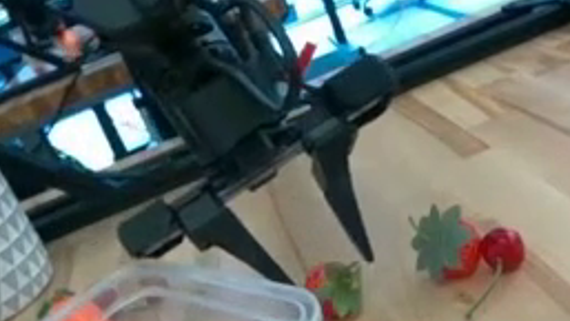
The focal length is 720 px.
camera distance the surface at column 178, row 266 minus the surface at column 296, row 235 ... -129 mm.
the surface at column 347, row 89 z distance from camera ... 429 mm.
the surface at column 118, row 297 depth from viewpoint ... 408 mm.
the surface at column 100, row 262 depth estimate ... 631 mm.
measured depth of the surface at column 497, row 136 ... 573 mm.
